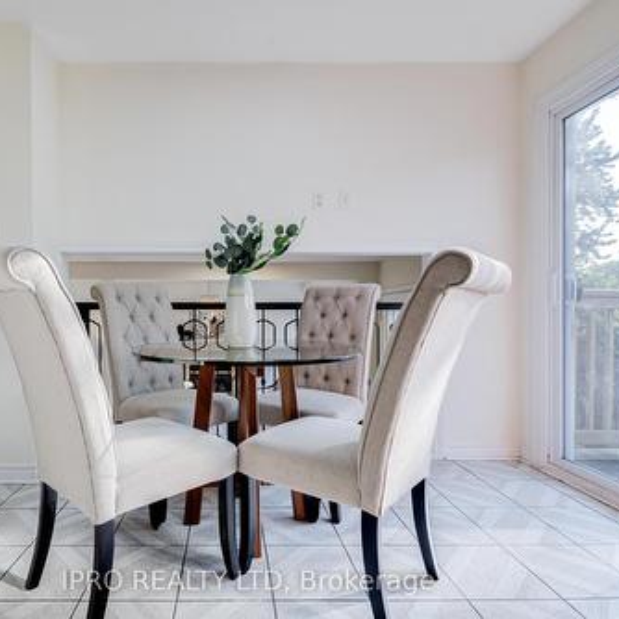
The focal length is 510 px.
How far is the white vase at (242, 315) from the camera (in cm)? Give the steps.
Endpoints: (241, 273), (240, 348)
Physical span ≈ 32.9 cm
Span in pixels = √((241 − 240)² + (348 − 273)²) = 75 px
Distance from the camera = focal length × physical span ÷ span in pixels = 510 × 32.9 ÷ 75 = 223.7 cm
